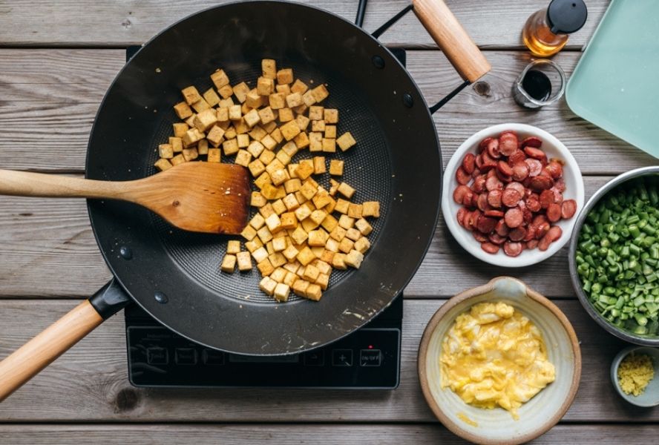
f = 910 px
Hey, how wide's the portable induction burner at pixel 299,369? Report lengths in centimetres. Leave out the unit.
28.7

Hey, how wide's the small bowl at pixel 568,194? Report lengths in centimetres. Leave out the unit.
15.0

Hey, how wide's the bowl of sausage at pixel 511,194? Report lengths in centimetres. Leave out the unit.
15.0

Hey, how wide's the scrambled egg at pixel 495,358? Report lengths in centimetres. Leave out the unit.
11.6

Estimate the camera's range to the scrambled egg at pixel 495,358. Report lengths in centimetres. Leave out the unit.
96.7

